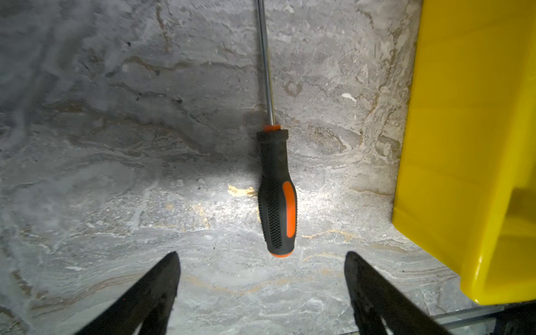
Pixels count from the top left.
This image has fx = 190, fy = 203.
Query: Pushing it toward the image centre, which direction does the bin at (x=464, y=211) go: left or right?
Result: Left.
Query: Which of the image's two halves, left or right, should you print if you want the bin at (x=464, y=211) out of the print?
Result: Left.
